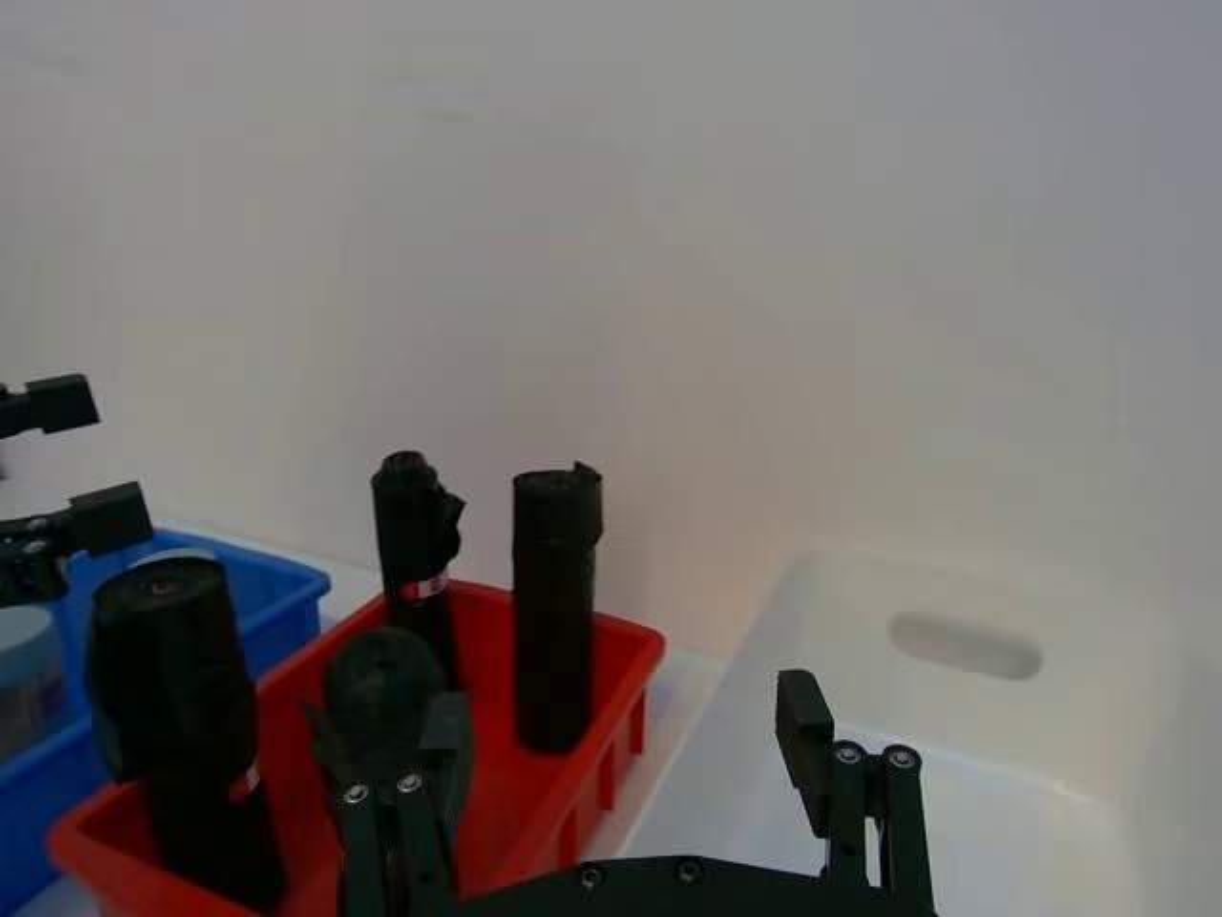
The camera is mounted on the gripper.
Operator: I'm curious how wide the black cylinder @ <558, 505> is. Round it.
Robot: Roughly 4 centimetres.
